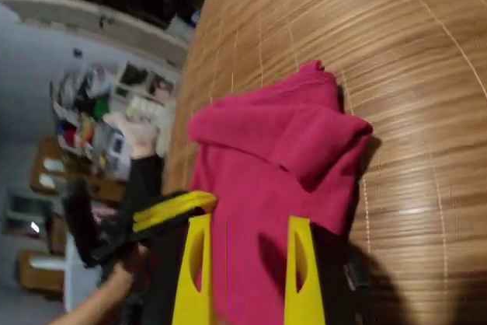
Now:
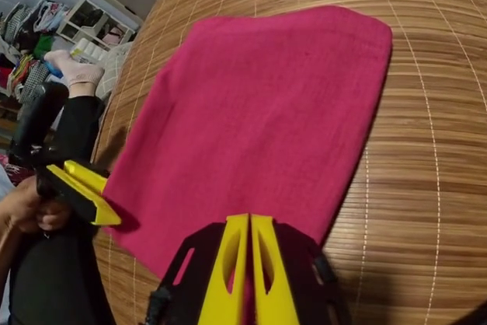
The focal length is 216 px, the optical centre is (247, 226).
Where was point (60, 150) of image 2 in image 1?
[133, 206]
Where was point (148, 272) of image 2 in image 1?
hidden
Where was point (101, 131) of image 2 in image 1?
[163, 189]
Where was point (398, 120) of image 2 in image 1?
[392, 144]
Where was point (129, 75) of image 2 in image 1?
[177, 139]
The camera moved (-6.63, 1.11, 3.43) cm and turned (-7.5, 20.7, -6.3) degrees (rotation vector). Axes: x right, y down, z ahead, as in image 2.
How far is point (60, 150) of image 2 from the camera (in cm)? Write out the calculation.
Match in image 1: (133, 206)
Lens distortion: too large to triangulate
Estimated depth ≈ 44.8 cm
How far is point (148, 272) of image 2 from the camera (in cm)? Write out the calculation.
Match in image 1: hidden, so can't triangulate
Estimated depth ≈ 29.5 cm
